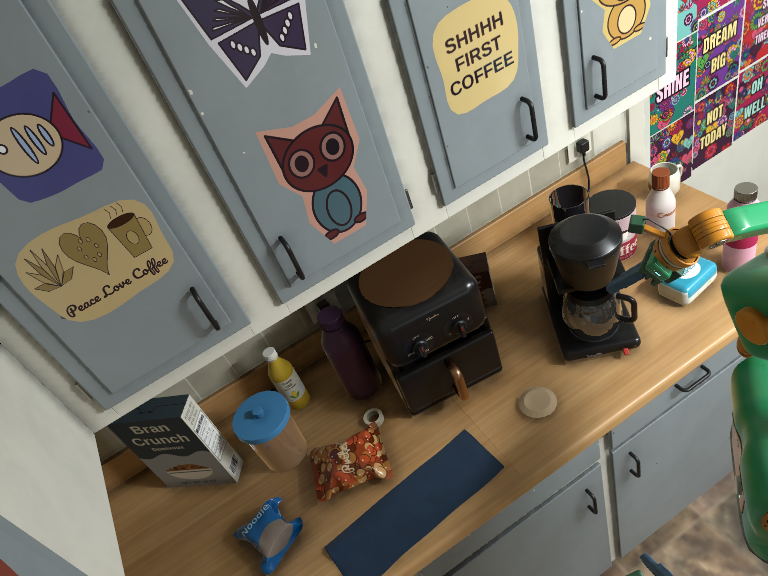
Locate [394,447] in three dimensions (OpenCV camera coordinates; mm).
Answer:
(24, 370, 1469)

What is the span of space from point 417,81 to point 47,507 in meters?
0.862

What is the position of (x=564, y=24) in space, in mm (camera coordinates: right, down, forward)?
(342, -499, 1200)

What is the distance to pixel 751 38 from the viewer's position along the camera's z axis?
1976 mm

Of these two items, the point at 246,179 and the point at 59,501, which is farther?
the point at 246,179

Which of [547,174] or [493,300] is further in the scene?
[547,174]

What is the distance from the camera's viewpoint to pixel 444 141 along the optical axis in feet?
3.905

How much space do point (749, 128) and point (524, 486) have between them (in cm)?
164.0

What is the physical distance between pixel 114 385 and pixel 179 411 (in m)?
0.265

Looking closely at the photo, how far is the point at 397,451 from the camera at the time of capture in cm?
145.9

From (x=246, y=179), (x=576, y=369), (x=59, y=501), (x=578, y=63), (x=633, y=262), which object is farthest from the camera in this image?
(x=633, y=262)

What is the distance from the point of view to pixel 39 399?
1.012 meters

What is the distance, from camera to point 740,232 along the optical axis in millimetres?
986

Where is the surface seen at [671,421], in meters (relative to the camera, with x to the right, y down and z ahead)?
(0.740, 0.344, 1.631)

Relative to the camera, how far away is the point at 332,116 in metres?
1.053

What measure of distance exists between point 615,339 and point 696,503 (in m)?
0.979

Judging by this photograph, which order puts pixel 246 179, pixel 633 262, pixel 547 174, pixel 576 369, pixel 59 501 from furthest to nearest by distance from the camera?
pixel 547 174
pixel 633 262
pixel 576 369
pixel 246 179
pixel 59 501

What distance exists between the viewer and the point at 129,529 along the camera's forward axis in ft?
4.979

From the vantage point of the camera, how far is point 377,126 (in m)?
1.111

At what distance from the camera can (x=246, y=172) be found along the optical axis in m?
1.029

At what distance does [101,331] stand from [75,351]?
0.052 meters

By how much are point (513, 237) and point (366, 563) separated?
3.317 feet
